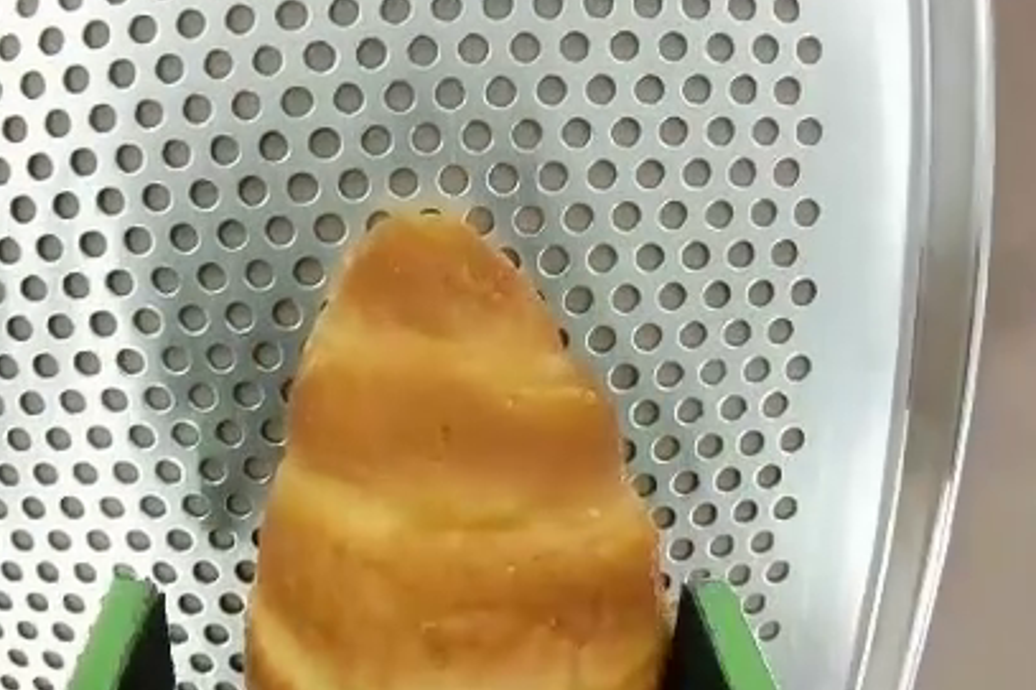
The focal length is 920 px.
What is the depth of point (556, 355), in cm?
12.8
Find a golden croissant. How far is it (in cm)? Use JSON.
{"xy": [456, 632], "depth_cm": 11.8}
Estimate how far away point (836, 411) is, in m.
0.158
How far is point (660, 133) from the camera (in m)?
0.145
